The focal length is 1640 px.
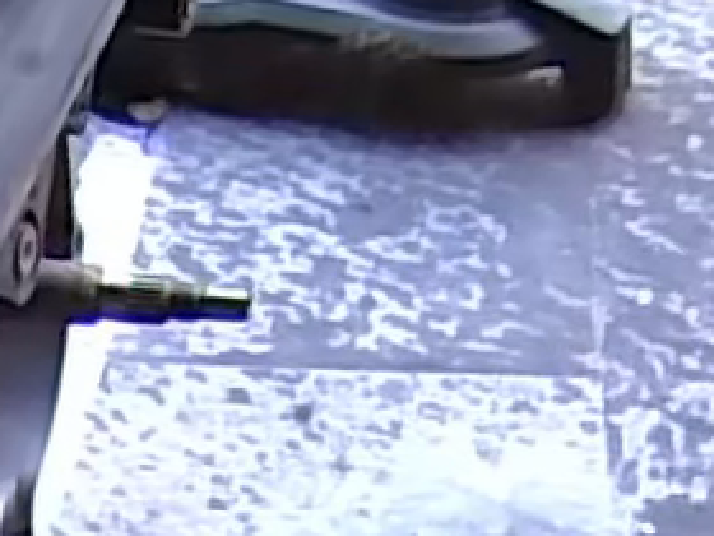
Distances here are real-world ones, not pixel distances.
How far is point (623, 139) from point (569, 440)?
0.967 feet

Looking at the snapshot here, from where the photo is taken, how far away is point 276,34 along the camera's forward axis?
3.769 feet

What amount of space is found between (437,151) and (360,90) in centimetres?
7.0

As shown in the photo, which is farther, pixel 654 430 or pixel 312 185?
pixel 312 185

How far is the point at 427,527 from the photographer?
862 mm

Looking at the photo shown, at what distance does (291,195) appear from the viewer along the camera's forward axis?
109.0 centimetres

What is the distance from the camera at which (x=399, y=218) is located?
3.495 feet

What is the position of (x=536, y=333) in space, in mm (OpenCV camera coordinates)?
(105, 38, 974)

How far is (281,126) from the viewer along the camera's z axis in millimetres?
1144

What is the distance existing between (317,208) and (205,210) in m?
0.074

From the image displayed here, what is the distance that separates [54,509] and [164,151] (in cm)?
32.8

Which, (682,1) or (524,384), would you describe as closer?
(524,384)

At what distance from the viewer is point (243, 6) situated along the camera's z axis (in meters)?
1.150

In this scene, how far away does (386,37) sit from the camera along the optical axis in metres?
1.123

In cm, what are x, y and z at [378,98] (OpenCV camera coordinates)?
(1.4, -11.7, 113.8)

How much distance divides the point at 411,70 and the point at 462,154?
0.221 feet

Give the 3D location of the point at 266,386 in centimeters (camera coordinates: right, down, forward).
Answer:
(-5.3, 6.9, 95.0)

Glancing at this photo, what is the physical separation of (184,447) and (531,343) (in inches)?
8.38

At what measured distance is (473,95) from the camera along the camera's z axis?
44.21 inches

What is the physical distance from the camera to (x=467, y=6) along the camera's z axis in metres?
1.102

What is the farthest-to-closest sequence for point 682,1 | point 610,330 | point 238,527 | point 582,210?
point 682,1 > point 582,210 > point 610,330 > point 238,527

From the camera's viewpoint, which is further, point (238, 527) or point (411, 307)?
point (411, 307)

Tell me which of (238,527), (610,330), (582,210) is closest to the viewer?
(238,527)
